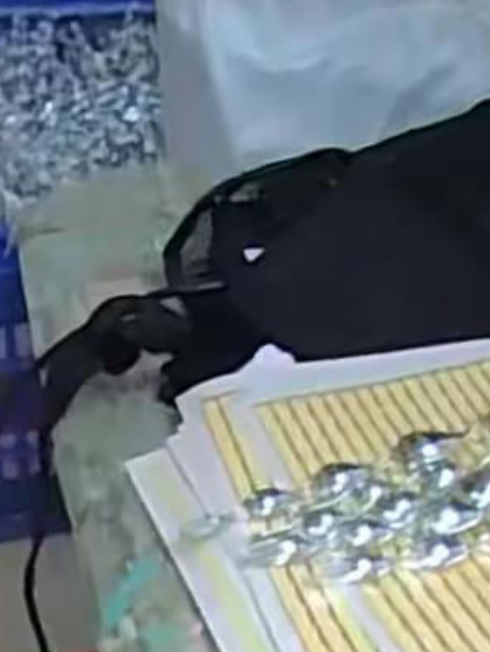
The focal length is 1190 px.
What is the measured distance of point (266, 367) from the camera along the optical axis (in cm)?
58.2

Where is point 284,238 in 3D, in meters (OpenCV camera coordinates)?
(0.020, -0.044, 0.605)

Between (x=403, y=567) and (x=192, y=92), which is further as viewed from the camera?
(x=192, y=92)

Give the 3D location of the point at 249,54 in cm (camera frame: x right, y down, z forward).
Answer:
(0.4, -19.8, 88.1)

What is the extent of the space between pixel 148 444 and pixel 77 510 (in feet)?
0.15

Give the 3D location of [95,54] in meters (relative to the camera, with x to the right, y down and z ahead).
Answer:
(-0.219, -0.401, 1.798)

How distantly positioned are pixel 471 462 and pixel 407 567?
7.0 centimetres

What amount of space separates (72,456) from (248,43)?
435 mm

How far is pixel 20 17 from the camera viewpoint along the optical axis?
6.052 ft

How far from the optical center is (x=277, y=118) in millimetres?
888

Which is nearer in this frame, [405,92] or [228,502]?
[228,502]

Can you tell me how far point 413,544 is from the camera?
1.574ft

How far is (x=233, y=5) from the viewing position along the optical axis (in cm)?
86.3

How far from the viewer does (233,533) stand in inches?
19.11

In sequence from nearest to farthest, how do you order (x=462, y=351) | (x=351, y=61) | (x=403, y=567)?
(x=403, y=567), (x=462, y=351), (x=351, y=61)

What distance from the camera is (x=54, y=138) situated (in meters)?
1.48

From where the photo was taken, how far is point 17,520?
1414 millimetres

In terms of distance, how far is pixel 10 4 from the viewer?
1.86m

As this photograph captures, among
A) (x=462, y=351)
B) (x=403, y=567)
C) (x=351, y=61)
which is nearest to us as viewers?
(x=403, y=567)

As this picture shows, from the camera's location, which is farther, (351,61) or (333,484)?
(351,61)

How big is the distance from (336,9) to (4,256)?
0.49 m

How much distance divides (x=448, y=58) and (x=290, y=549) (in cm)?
49.5

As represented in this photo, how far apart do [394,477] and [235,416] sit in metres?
0.08
